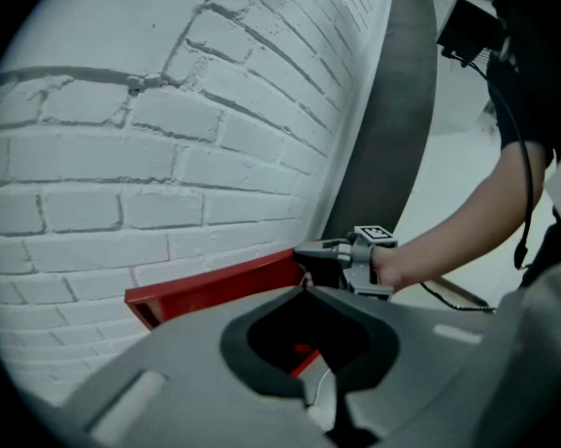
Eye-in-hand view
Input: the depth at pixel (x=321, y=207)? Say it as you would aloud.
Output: four hundred thirty-one millimetres
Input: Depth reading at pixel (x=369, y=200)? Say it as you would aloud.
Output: three hundred seventy-one millimetres
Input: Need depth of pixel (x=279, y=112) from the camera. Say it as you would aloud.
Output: two hundred twenty-three millimetres
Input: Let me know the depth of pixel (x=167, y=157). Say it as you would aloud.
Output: one hundred fifty-five millimetres
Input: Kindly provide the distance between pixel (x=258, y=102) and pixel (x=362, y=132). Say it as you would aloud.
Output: three hundred forty-five millimetres
